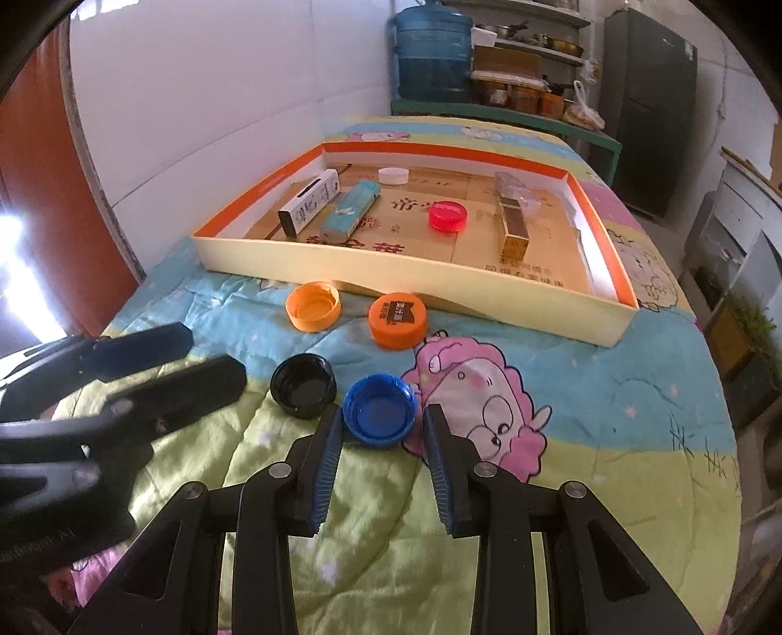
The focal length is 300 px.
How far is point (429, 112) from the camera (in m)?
0.806
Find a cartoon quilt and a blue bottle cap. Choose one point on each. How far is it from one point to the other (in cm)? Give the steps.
Cartoon quilt: pixel (631, 419), depth ~ 11.5 cm
Blue bottle cap: pixel (379, 404), depth ~ 12.8 cm
Gap in the image plane ~ 13.4 cm
Depth gap = 12.8 - 11.5 = 1.3 cm
Total distance = sqrt(gap in the image plane**2 + depth gap**2) = sqrt(13.4**2 + 1.3**2) = 13.5 cm
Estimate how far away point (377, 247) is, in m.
0.209
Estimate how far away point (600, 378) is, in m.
0.133
